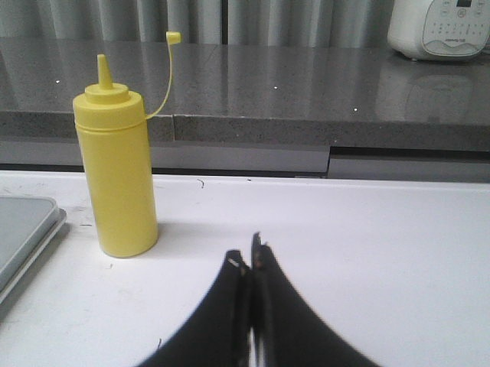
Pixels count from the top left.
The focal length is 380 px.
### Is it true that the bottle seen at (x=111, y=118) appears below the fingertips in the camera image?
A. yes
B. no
B

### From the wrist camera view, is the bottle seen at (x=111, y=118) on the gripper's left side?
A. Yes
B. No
A

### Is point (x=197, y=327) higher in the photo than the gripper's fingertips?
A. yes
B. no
B

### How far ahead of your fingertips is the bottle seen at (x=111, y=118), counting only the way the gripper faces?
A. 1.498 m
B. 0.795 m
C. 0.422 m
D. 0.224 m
D

